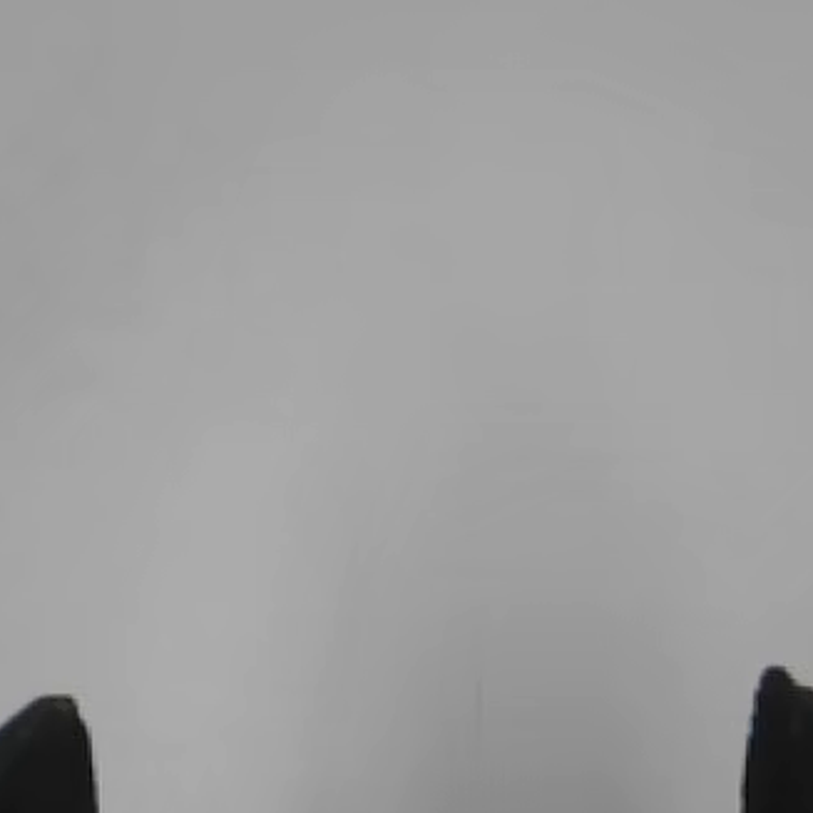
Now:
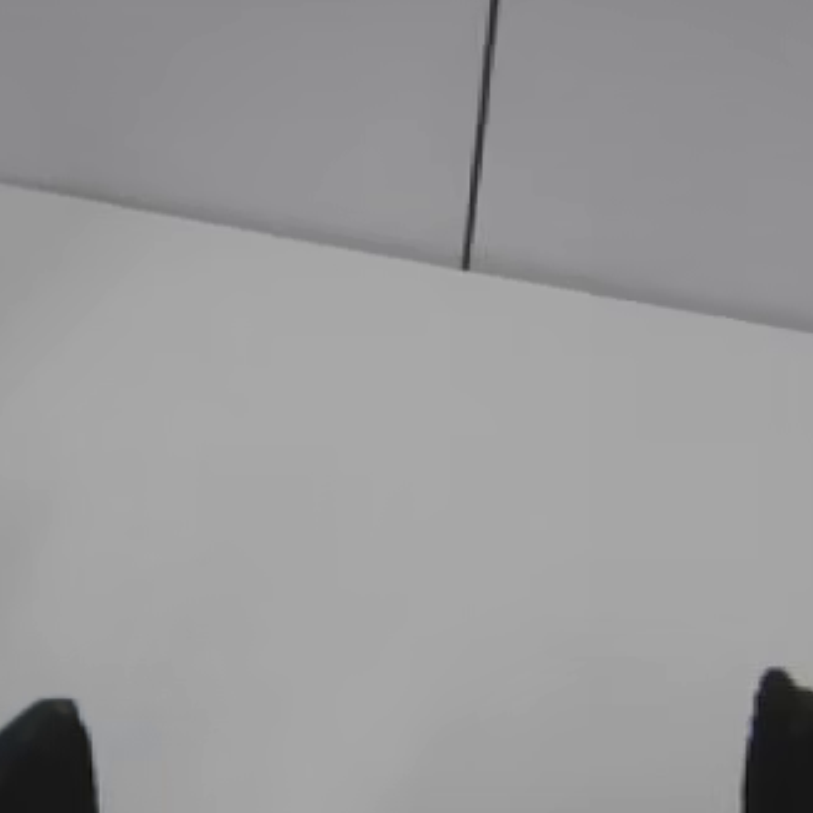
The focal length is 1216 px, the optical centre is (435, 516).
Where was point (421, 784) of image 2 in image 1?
[273, 291]
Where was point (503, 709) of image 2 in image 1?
[335, 226]
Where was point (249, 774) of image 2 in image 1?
[128, 299]
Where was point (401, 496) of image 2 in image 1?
[224, 57]
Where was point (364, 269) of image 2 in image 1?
out of view
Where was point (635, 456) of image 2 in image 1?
out of view
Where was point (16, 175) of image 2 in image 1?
out of view
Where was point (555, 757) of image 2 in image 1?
[383, 258]
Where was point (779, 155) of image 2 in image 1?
out of view
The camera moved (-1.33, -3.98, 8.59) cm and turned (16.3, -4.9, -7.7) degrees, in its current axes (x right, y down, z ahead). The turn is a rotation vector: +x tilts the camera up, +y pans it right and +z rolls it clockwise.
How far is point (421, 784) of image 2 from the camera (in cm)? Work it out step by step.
Match in image 1: (273, 291)
Lens distortion: small
Corrected for the turn = (273, 291) rotated by (-16.3, 4.9, 7.7) degrees = (388, 627)
Disparity in y = 627 - 784 = -157 px
Pixels from centre = 627 - 516 = 111 px
Depth = (focal length · move down - pixels from centre · move ahead) / disparity = (1216 · (-3.98) - 111 · 8.59) / (-157) = (-4839.68 - 953.49) / (-157) = -5793.17 / (-157) = 36.9 cm
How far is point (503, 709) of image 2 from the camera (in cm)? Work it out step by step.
Match in image 1: (335, 226)
Lens distortion: small
Corrected for the turn = (335, 226) rotated by (-16.3, 4.9, 7.7) degrees = (457, 573)
Disparity in y = 573 - 709 = -136 px
Pixels from centre = 573 - 516 = 57 px
Depth = (focal length · move down - pixels from centre · move ahead) / disparity = (1216 · (-3.98) - 57 · 8.59) / (-136) = (-4839.68 - 489.63) / (-136) = -5329.31 / (-136) = 39.2 cm
